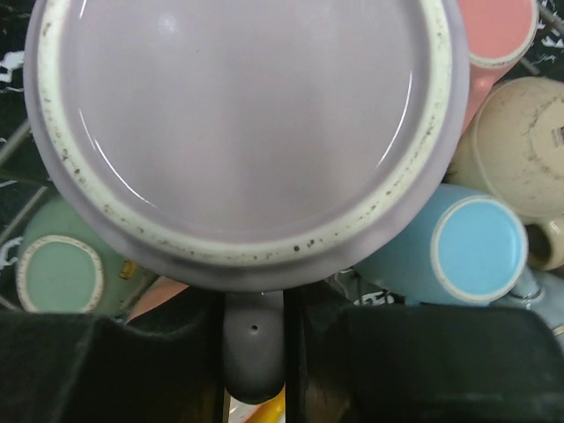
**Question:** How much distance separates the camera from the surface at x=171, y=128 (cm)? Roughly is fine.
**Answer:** Its depth is about 8cm.

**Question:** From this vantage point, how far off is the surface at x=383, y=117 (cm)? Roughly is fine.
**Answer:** 8cm or so.

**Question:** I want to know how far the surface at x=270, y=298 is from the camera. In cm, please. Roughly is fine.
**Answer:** That's 8cm.

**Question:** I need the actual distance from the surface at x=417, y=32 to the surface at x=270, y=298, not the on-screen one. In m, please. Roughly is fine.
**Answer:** About 0.07m, straight-line.

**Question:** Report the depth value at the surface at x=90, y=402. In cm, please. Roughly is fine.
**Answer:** 3cm or so.

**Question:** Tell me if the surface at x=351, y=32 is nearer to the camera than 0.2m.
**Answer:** yes

